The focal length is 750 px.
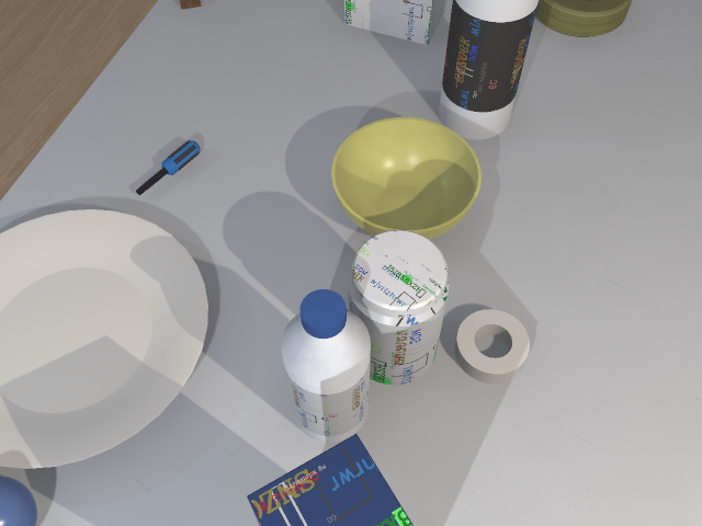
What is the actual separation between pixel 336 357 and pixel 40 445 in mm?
262

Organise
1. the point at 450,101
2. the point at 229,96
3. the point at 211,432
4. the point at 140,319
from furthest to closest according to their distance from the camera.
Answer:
1. the point at 229,96
2. the point at 450,101
3. the point at 140,319
4. the point at 211,432

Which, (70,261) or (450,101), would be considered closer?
(70,261)

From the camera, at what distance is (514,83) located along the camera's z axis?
0.732m

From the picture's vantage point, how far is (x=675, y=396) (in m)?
0.624

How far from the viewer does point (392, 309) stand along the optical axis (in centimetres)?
52.5

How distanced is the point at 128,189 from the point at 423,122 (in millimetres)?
299

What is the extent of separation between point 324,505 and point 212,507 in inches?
8.80

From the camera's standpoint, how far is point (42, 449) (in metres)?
0.584

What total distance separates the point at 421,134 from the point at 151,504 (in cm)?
41.1

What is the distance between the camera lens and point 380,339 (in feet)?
1.839

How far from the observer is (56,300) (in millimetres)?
673

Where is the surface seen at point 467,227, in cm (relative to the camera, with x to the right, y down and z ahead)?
(11.2, -3.4, 71.9)

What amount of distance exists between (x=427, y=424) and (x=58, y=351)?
0.320m

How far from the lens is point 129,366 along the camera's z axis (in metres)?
0.638

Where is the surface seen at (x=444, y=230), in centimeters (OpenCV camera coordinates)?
(8.3, -2.9, 66.2)

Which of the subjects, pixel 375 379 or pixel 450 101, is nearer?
pixel 375 379

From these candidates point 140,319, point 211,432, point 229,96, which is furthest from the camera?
point 229,96

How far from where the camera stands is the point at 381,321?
0.539m

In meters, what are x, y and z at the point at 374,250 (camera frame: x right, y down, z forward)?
(0.017, -0.009, 0.550)

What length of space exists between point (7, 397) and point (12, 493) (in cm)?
11.3

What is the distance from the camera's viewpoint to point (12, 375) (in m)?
0.634

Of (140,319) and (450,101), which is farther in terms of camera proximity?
(450,101)
